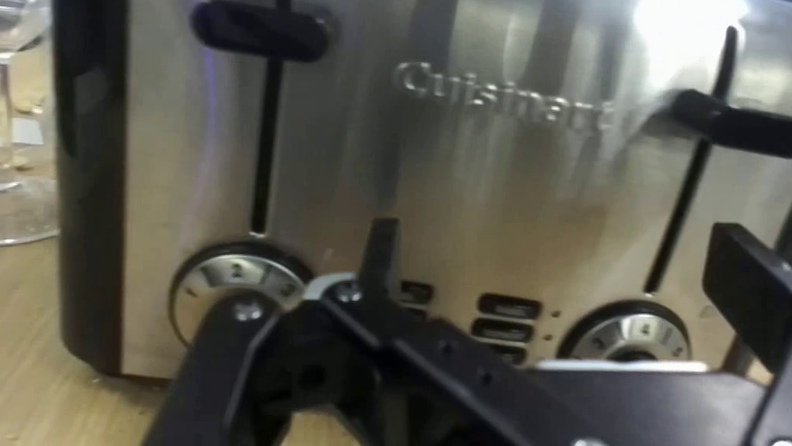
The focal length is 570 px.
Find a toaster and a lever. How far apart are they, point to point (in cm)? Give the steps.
Toaster: at (344, 61), depth: about 16.9 cm
Lever: at (756, 131), depth: about 16.4 cm
Offset in the image plane: about 12.2 cm
Depth offset = 16.9 - 16.4 = 0.5 cm
Straight-line distance = sqrt(offset in the image plane^2 + depth offset^2) = sqrt(12.2^2 + 0.5^2) = 12.2 cm
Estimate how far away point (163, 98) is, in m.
0.170
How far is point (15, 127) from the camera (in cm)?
40.3
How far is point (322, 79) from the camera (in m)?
0.170
